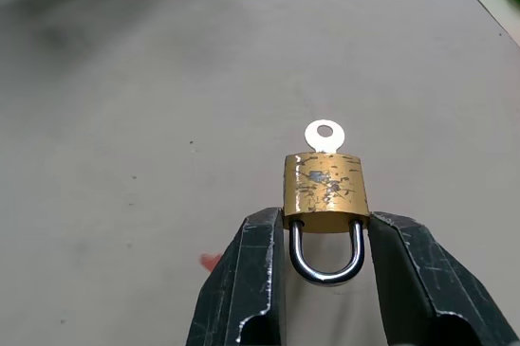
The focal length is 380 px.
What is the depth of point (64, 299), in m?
0.111
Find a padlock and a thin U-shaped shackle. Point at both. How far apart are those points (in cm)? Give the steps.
Padlock: pixel (325, 196), depth ~ 10.8 cm
Thin U-shaped shackle: pixel (315, 277), depth ~ 10.1 cm
Offset across the image ~ 2.2 cm
Depth offset = 10.8 - 10.1 = 0.7 cm
Distance = sqrt(offset across the image**2 + depth offset**2) = sqrt(2.2**2 + 0.7**2) = 2.3 cm
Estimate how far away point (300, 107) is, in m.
0.189
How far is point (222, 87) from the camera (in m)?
0.185
